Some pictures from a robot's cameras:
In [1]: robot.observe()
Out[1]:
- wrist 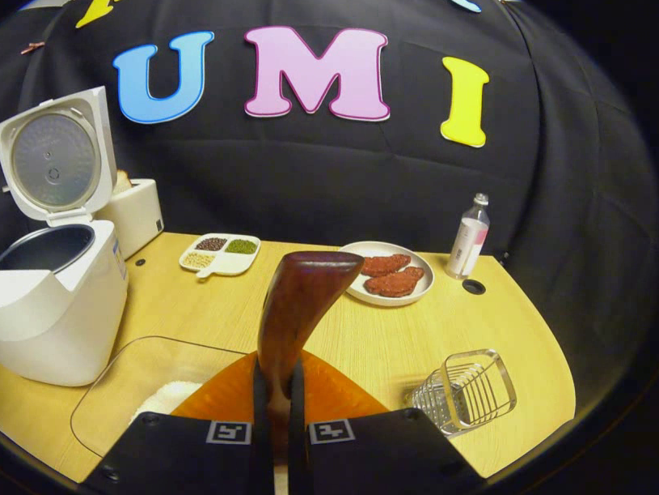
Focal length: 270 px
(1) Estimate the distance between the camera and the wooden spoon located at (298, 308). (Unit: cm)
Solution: I'd estimate 9.2 centimeters.
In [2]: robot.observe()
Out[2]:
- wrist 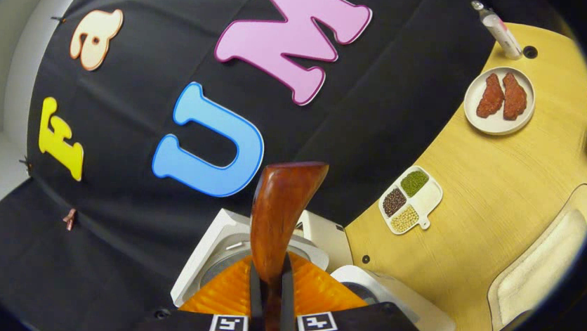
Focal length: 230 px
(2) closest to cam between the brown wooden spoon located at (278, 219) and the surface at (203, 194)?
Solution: It looks like the brown wooden spoon located at (278, 219) is nearer.
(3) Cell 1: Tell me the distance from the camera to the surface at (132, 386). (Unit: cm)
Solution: Around 20.2 centimeters.
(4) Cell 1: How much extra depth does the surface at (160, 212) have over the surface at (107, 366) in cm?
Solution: The surface at (160, 212) is 34.4 centimeters farther back.
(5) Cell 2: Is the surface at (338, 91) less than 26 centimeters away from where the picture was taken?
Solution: nope
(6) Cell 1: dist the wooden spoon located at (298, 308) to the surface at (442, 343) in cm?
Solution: It comes to 33.9 centimeters.
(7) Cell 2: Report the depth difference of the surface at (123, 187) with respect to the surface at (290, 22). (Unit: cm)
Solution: The surface at (123, 187) sits 12.6 centimeters further back.
